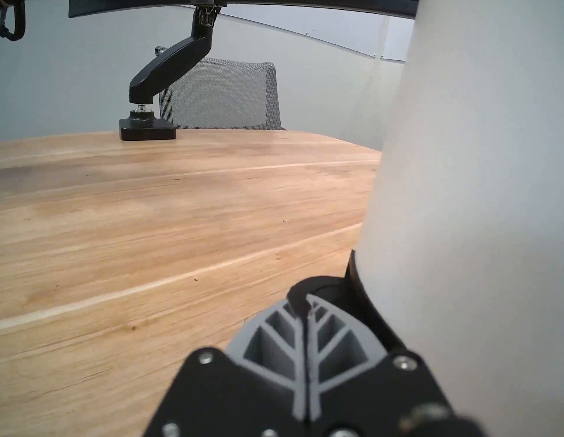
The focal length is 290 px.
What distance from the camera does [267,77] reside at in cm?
110.7

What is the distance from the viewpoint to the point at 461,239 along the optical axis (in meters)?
0.07

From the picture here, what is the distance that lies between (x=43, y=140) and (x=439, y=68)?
61.2 centimetres

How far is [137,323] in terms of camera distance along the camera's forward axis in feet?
0.49

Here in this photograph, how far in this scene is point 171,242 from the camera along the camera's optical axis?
0.741ft

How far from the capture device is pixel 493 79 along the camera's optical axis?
2.38 inches

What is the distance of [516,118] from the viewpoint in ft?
0.19

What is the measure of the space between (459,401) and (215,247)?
0.19 meters

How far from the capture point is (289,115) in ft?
6.91

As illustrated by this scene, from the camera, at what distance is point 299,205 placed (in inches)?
12.70

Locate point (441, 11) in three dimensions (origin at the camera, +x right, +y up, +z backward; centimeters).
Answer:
(4.9, 6.6, -7.7)

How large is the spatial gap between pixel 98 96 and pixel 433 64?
5.920 ft

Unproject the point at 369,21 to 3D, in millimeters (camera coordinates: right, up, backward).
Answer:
(695, 1599, -2110)

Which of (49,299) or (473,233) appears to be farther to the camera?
(49,299)

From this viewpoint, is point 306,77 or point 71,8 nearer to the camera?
point 71,8

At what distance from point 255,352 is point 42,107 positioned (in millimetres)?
1836

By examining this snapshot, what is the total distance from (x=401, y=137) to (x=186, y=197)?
25.3cm

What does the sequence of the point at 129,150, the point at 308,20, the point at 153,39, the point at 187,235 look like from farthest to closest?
1. the point at 308,20
2. the point at 153,39
3. the point at 129,150
4. the point at 187,235

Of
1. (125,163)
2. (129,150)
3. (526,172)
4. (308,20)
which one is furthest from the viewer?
(308,20)

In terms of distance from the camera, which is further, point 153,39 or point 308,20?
point 308,20

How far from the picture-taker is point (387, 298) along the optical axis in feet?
0.34

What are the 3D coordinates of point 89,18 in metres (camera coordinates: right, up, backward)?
(-0.983, 1.007, -1.240)

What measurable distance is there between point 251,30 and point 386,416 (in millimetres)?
2079
